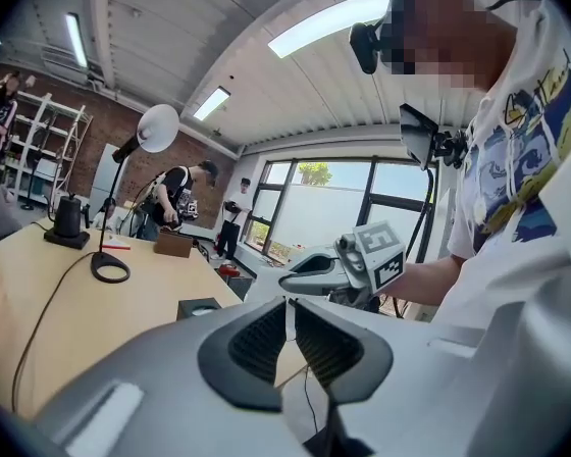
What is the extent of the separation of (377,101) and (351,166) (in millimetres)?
1131

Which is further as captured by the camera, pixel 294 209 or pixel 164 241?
pixel 294 209

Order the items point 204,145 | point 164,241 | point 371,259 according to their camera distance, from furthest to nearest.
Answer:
point 204,145 > point 164,241 > point 371,259

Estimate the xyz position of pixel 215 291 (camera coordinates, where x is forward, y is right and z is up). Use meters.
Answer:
(0.605, -0.299, -0.270)

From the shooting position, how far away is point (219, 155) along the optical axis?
382.4 centimetres

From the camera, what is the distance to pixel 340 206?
93.57 inches

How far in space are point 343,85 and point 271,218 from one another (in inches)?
104.19

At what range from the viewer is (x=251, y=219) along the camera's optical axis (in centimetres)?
371.5

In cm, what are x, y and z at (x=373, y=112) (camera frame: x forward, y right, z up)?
(157.2, 116.9, 154.4)

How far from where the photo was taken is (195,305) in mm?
370

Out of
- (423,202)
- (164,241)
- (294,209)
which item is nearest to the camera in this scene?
(164,241)

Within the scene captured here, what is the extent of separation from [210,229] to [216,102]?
321.3 centimetres

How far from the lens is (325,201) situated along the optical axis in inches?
100.64

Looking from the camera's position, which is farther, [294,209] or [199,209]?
[199,209]

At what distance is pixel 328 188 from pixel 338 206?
399mm

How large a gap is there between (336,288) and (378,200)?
2.243 meters

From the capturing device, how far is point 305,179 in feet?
9.667

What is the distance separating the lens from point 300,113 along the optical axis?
2.120 metres

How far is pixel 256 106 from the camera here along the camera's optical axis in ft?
7.190

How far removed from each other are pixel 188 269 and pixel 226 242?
2.444 m

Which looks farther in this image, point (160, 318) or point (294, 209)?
point (294, 209)

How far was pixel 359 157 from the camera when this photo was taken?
7.483ft

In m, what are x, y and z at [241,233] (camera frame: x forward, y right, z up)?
(3.668, -1.079, -0.114)
